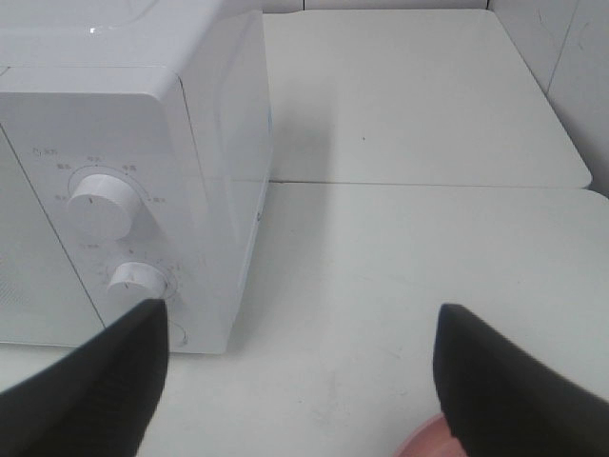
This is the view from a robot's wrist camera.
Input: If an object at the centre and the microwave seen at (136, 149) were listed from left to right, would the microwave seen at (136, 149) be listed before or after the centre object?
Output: Before
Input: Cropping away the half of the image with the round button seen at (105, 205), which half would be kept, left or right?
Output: Right
